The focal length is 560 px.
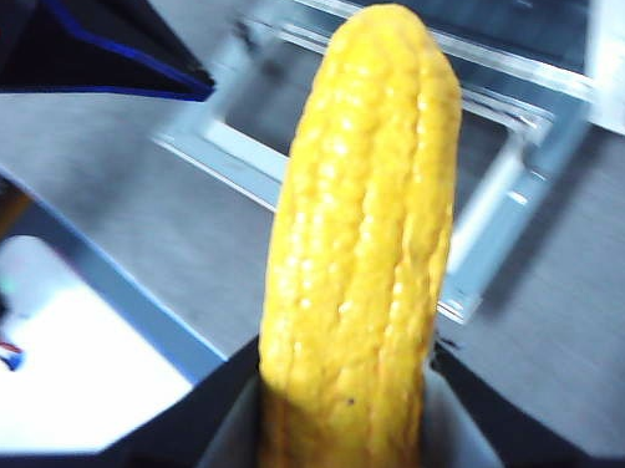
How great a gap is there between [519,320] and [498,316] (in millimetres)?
13

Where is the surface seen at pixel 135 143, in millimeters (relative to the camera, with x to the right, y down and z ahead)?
(-166, -85, 539)

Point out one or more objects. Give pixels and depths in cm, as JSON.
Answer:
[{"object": "corn", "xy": [357, 257], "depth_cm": 10.3}]

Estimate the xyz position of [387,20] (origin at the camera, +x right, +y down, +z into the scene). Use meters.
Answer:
(0.015, -0.042, 0.109)

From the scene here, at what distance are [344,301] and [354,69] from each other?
1.72 inches

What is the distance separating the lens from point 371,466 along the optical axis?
10.4cm

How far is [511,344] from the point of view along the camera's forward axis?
348 millimetres

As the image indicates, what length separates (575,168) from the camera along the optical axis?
0.38 m

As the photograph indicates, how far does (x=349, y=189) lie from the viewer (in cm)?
10.3

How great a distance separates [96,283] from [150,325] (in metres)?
0.07

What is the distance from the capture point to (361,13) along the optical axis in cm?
11.3

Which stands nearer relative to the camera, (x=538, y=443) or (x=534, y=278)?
(x=538, y=443)

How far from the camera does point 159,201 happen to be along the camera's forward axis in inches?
19.67

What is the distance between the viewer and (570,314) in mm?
343

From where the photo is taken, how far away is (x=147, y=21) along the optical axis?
0.23 metres

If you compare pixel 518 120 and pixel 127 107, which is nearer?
pixel 518 120

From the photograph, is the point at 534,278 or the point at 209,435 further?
the point at 534,278

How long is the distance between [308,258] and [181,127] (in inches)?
15.62
